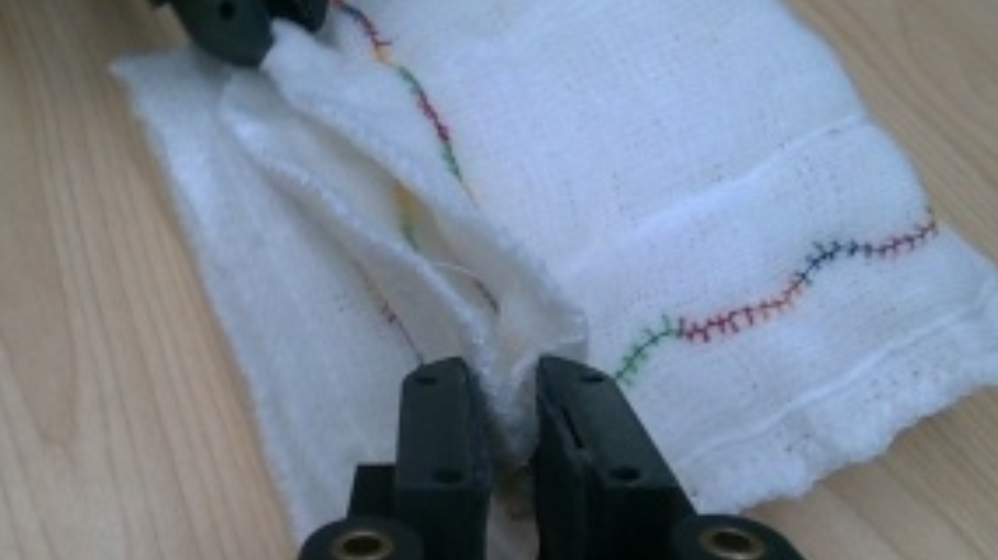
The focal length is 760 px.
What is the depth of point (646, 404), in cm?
10.6
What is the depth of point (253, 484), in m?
0.131
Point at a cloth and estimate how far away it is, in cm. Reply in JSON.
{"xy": [562, 162], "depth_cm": 12.7}
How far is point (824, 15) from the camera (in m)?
0.205
